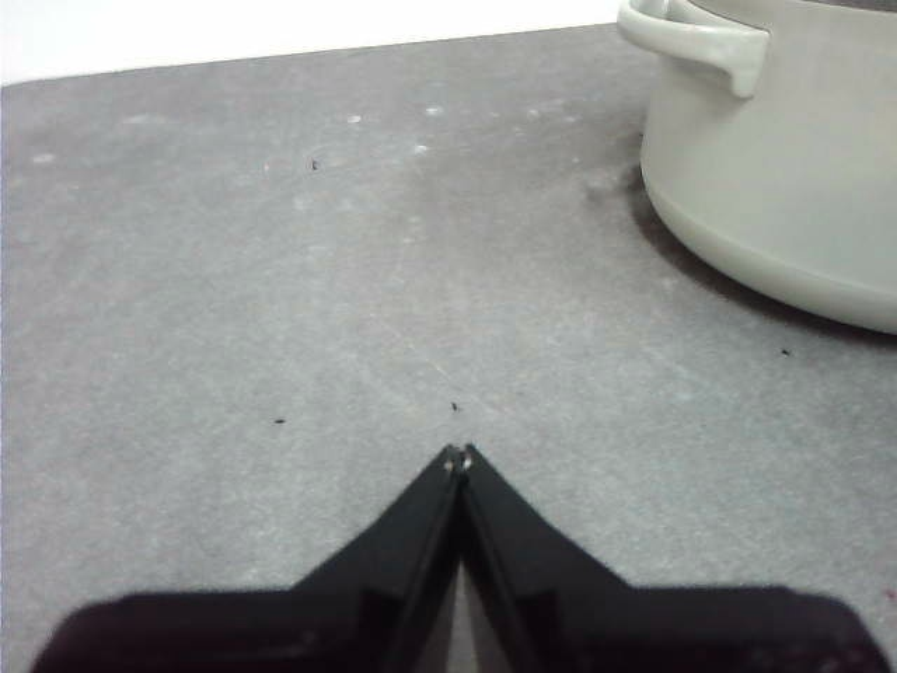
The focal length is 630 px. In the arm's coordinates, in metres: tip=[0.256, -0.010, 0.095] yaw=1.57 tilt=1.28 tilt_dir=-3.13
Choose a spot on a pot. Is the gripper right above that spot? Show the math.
Pot: pixel (771, 143)
Going straight down, the gripper lands at: (471, 668)
Error right in the picture ≈ 0.122 m
Error up in the picture ≈ 0.155 m
Picture right, in the arm's axes = (cos(yaw), sin(yaw)) = (cos(1.57), sin(1.57)) = (0.001, 1.000)
Picture up, in the arm's axes = (-sin(yaw), cos(yaw)) = (-1.000, 0.001)
Move = error right * picture right + error up * picture up = 0.122 * (0.001, 1.000) + 0.155 * (-1.000, 0.001) = (-0.155, 0.122) m
Target = tip + move = (0.256, -0.010) + (-0.155, 0.122) = (0.101, 0.112) m
Distance to move = sqrt((-0.155)^2 + 0.122^2) = 0.197 m
Lined up (within 0.02 m)? 0.197 >= 0.02, so no
